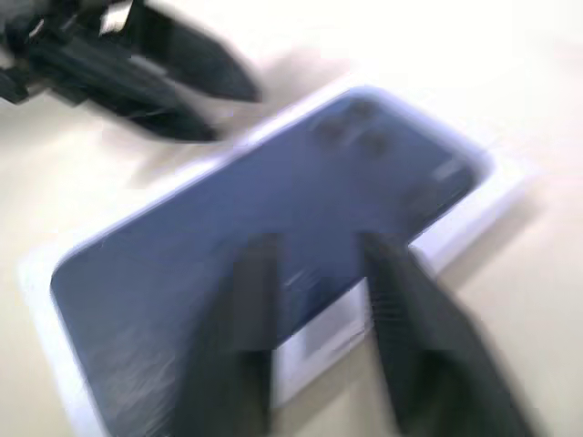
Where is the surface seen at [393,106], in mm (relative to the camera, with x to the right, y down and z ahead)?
(50, -52, 167)

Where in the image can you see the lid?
(229, 264)

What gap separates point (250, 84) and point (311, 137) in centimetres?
4.3

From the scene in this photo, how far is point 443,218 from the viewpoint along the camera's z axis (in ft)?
0.434

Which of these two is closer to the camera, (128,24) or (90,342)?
(90,342)

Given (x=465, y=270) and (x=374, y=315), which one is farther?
(x=465, y=270)

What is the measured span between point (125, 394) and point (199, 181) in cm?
8.7

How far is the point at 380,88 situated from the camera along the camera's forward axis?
0.581ft

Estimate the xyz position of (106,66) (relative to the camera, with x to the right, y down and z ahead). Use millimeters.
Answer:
(-69, -58, 136)

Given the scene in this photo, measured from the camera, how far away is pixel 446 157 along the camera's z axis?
0.478 feet

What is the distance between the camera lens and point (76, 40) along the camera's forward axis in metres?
0.134

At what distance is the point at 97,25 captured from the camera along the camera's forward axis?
0.144 metres

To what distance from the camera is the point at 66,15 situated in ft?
0.440

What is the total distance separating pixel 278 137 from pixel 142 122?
0.058m

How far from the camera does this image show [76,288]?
0.397 feet

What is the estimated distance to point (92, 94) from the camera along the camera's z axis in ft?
0.474

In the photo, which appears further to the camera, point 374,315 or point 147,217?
point 147,217

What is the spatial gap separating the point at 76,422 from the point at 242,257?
0.071 meters
